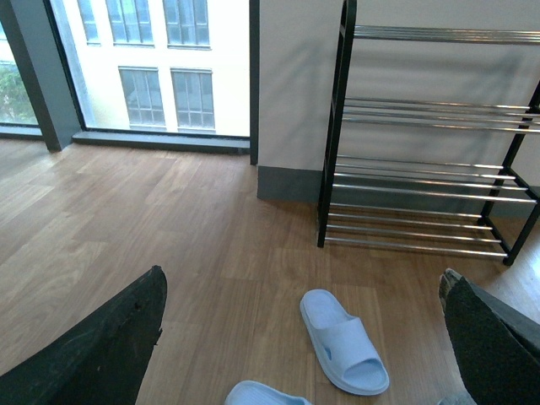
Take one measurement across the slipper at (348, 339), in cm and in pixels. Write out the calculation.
Physical size ≈ 10.4 cm
Endpoints: (316, 356), (366, 331)
Size in pixels = √((366 − 316)² + (356 − 331)²) = 56 px
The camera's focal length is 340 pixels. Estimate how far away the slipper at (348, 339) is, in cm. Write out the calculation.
Distance = focal length × physical size / size in pixels = 340 × 10.4 / 56 = 63.1 cm
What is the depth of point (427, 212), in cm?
101.0
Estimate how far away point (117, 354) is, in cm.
7.4
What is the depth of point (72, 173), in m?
1.246
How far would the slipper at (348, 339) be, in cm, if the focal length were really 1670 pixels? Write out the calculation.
Distance = focal length × physical size / size in pixels = 1670 × 10.4 / 56 = 310.1 cm
